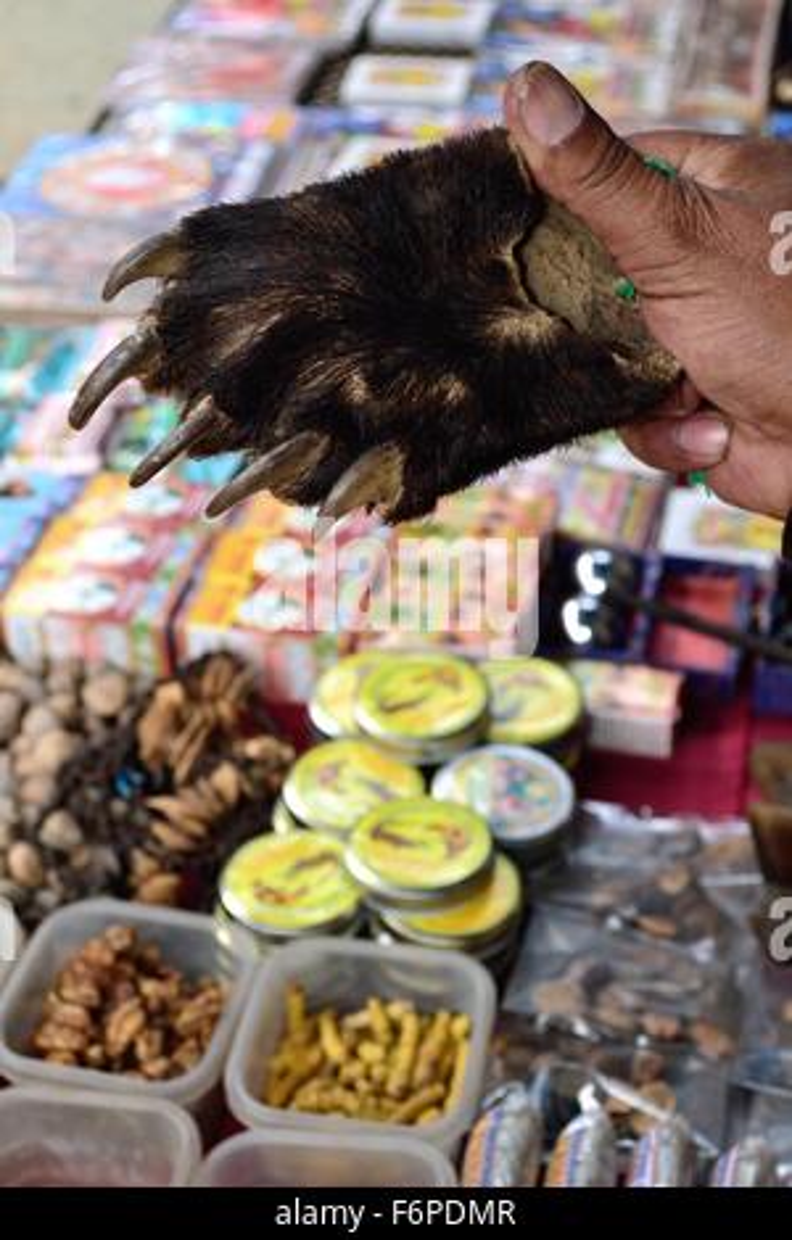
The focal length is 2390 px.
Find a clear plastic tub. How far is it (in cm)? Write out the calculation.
Location: (347, 993)
Opposite edges: (233, 1046), (495, 1003)
Apparent span = √((495 − 233)² + (1046 − 1003)²) = 266 px
Actual span ≈ 12.1 cm
Distance = focal length × actual span / apparent span = 2390 × 12.1 / 266 = 108.7 cm
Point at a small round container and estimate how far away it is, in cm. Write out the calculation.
Location: (347, 784)
Opposite edges: (283, 798), (418, 771)
Apparent span = √((418 − 283)² + (798 − 771)²) = 138 px
Actual span ≈ 6.8 cm
Distance = focal length × actual span / apparent span = 2390 × 6.8 / 138 = 117.8 cm
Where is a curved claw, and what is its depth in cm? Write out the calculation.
Location: (273, 470)
Opposite edges: (207, 510), (328, 441)
Apparent span = √((328 − 207)² + (510 − 441)²) = 139 px
Actual span ≈ 4.1 cm
Distance = focal length × actual span / apparent span = 2390 × 4.1 / 139 = 70.5 cm
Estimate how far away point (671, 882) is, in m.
1.156
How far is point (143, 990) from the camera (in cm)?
109.6
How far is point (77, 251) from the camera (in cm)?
160.4
